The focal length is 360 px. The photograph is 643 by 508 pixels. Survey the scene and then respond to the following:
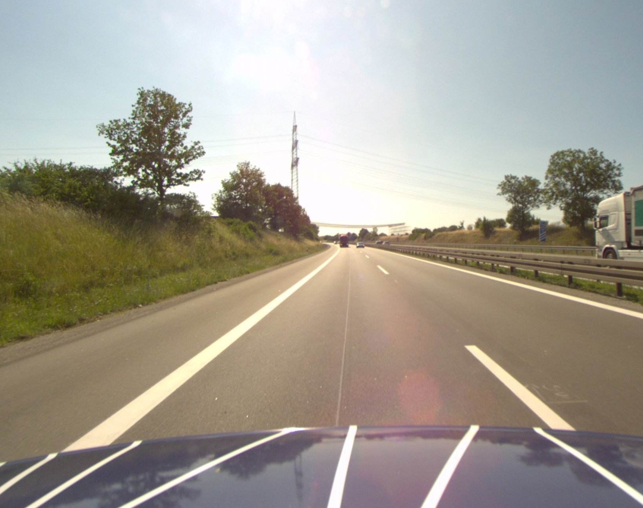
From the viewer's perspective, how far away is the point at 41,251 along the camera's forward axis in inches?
479

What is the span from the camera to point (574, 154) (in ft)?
115

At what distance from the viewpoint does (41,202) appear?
17.9 m

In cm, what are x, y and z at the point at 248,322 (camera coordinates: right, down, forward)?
(-152, 148, 799)

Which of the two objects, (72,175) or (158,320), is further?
(72,175)

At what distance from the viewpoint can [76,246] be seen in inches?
544

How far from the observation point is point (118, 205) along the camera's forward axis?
19.8 m

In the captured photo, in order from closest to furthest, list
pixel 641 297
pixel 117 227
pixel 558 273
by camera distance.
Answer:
pixel 641 297 → pixel 558 273 → pixel 117 227

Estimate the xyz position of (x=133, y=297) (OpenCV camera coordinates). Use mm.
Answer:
(-6085, 1398, 12462)

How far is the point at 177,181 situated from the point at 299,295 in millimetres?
18623

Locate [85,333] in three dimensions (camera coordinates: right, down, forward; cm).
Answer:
(-485, 165, 802)

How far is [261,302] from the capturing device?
1089 cm

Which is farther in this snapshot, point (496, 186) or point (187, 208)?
point (496, 186)

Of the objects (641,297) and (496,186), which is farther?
(496,186)

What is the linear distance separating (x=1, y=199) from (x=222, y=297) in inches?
394

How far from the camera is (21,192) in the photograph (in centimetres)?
1692

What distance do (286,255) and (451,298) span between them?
30.0 m

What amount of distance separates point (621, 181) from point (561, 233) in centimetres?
789

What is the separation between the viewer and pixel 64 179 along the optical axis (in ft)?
65.8

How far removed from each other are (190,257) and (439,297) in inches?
574

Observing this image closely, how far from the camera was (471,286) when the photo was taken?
458 inches

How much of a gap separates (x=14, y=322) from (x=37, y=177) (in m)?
12.7

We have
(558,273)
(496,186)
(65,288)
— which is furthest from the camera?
(496,186)
